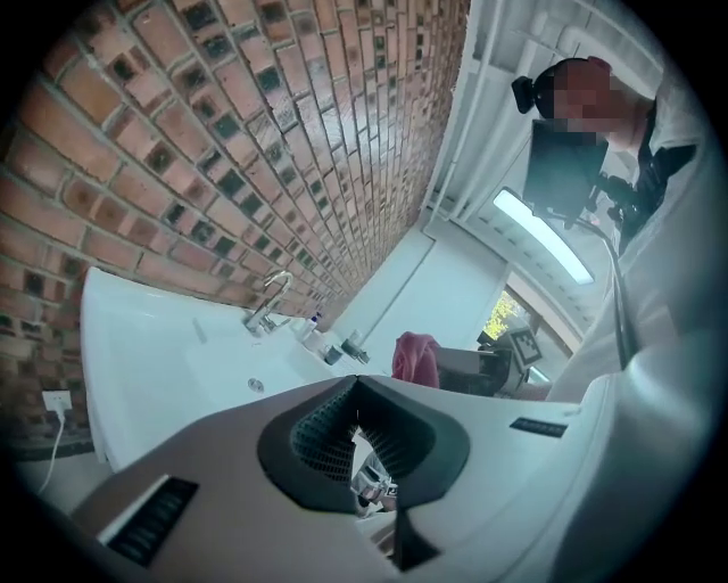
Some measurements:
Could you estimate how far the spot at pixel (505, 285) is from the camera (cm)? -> about 182.3 cm
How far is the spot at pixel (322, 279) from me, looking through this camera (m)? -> about 0.967 m
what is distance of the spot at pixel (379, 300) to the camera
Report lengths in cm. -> about 191.8 cm
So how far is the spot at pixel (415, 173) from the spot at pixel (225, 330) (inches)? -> about 54.1 in
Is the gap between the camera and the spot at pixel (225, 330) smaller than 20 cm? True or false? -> false
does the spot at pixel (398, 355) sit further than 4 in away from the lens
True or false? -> true
